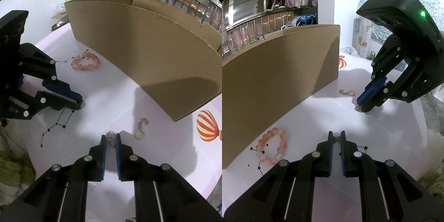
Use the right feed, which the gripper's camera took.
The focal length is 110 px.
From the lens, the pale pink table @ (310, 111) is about 16.1 cm away.
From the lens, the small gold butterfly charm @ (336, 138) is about 13.1 cm away.
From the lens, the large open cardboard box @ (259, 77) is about 9.2 cm away.
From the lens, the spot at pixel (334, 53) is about 16.7 cm away.
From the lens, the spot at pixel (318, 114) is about 15.6 cm away.
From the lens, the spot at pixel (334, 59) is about 17.7 cm away.
